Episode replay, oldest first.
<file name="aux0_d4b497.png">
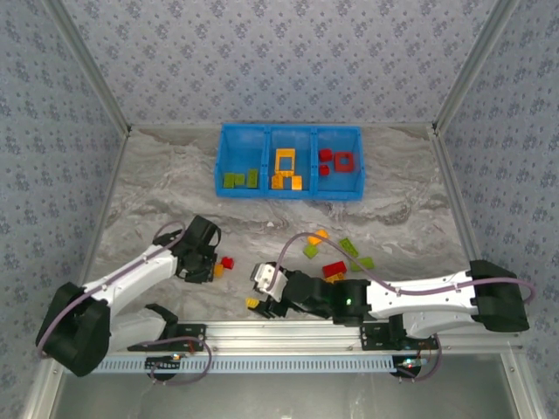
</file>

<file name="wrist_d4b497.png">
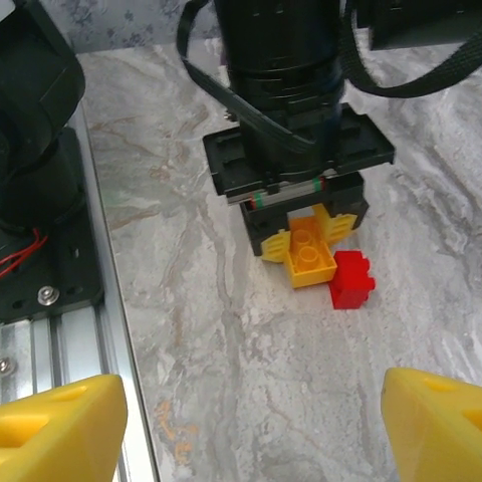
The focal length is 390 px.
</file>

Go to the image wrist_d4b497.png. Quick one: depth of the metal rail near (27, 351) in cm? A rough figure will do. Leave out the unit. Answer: 25
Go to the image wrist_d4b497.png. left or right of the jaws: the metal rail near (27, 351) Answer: left
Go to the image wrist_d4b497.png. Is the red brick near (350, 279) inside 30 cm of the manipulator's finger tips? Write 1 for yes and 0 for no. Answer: 1
